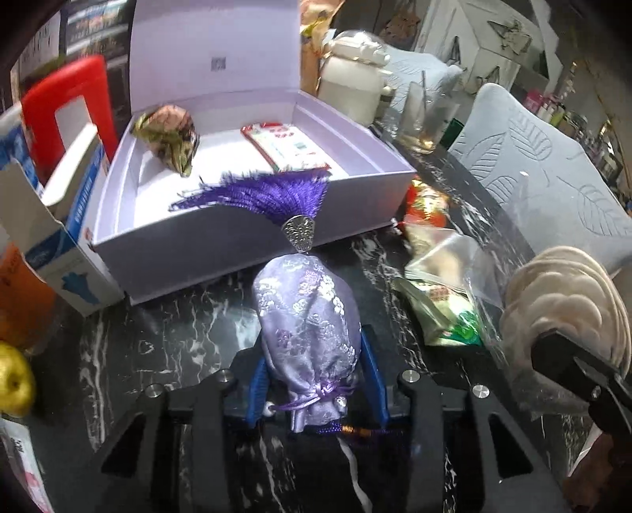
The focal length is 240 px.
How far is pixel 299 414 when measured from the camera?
0.088 metres

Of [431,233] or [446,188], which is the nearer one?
[431,233]

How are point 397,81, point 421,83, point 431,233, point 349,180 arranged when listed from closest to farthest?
point 349,180, point 431,233, point 421,83, point 397,81

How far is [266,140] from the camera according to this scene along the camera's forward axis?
25.1 cm

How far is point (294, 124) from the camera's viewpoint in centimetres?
30.1

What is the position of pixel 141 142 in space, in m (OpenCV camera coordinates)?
(-0.210, -0.151, 0.208)

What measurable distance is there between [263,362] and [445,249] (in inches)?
5.62

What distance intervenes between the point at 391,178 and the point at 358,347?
0.121m

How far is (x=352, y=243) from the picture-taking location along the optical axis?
0.191m

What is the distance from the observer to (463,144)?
391mm

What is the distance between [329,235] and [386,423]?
0.138 meters

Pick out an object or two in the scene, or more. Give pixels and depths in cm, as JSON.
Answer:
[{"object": "lilac brocade pouch", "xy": [308, 319], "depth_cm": 9.1}]

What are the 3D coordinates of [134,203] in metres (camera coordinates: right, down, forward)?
(-0.163, -0.058, 0.170)

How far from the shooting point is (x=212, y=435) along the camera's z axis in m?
0.051

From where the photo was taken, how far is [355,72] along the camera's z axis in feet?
0.799

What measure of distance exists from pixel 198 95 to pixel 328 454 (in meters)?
0.355

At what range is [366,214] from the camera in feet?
0.593

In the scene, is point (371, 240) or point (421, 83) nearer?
point (371, 240)
